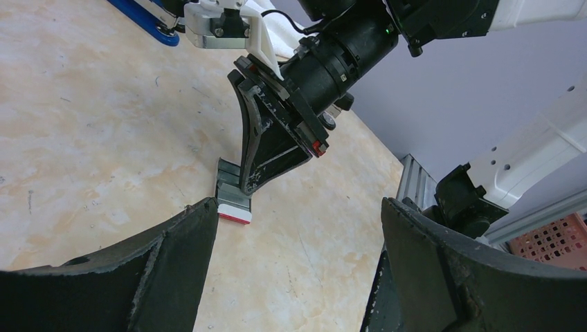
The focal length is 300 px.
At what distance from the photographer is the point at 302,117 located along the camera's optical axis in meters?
0.253

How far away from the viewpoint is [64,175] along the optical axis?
22.5cm

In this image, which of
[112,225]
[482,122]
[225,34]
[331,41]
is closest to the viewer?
[225,34]

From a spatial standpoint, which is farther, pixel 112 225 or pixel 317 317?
pixel 317 317

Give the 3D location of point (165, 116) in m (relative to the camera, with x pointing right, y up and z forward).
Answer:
(-0.145, 0.054, 0.324)

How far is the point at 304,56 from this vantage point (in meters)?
0.258

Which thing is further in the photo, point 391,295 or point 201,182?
point 391,295

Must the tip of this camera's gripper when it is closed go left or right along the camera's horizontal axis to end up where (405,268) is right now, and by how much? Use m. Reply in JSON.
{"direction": "right", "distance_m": 0.041}

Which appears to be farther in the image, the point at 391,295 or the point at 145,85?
the point at 391,295

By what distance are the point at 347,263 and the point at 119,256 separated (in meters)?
0.331

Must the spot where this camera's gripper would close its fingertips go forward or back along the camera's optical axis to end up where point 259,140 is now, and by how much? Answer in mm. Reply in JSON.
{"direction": "forward", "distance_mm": 118}

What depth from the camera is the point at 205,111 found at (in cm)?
37.0

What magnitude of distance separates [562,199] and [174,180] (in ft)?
2.778

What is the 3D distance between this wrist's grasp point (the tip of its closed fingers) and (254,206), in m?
0.190

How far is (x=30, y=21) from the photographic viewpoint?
285mm

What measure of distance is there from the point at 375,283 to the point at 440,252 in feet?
1.080

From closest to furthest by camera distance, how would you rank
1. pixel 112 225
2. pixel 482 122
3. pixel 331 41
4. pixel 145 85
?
pixel 112 225, pixel 331 41, pixel 145 85, pixel 482 122

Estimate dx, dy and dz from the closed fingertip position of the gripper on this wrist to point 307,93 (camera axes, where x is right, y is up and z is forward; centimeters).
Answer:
(0.8, 8.1, 10.6)

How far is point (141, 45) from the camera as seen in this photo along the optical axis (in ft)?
1.196

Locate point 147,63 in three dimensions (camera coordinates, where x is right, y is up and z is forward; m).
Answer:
(-0.180, 0.123, 0.355)

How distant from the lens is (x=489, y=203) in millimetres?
395

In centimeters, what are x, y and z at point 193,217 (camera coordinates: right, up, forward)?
(-4.0, -2.0, 11.5)

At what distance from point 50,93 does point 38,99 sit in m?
0.013

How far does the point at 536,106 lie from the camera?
626mm

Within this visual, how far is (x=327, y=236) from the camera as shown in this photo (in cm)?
37.9

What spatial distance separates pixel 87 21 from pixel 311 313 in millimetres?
398

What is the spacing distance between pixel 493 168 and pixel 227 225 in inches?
13.59
